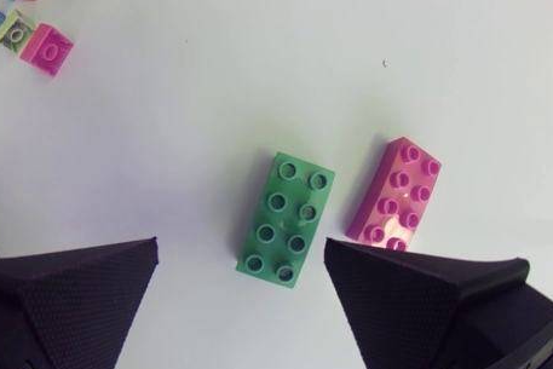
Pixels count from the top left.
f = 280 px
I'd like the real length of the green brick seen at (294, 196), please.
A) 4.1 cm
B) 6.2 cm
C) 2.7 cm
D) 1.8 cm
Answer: B) 6.2 cm
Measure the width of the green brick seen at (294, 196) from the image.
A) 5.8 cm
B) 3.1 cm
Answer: B) 3.1 cm
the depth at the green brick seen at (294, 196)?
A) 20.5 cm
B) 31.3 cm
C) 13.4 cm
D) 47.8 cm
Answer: C) 13.4 cm
